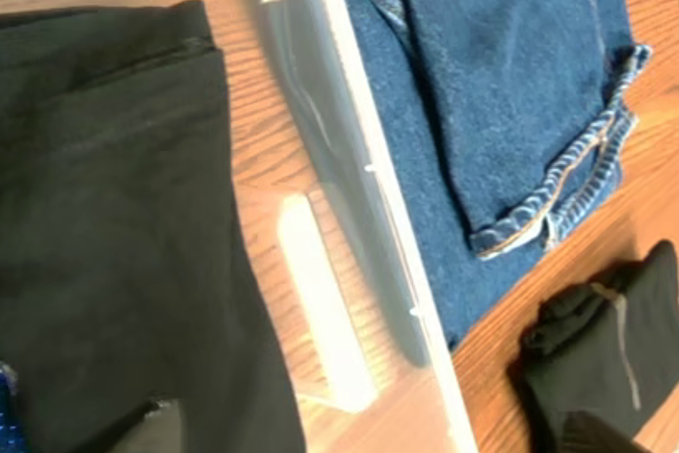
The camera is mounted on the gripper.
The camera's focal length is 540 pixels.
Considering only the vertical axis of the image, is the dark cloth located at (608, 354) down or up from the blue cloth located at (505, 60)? Down.
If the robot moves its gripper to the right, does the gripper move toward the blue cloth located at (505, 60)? Yes.
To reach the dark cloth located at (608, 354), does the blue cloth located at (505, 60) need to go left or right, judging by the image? Right.
